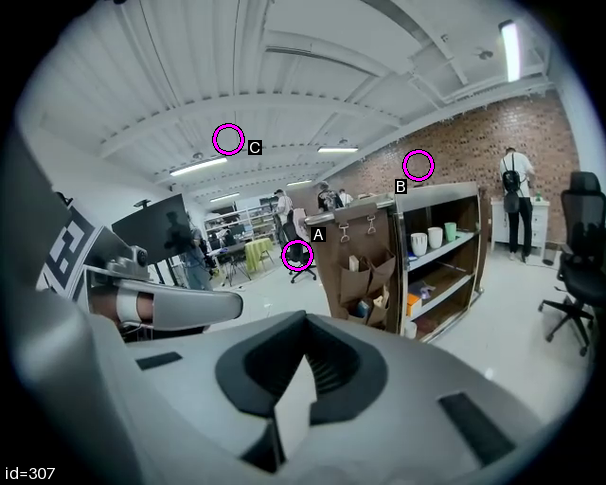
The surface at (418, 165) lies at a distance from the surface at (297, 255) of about 3.16 m.
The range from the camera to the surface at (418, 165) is 2.38 m.
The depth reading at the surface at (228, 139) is 2.30 m.
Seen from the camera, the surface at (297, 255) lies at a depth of 2.17 m.
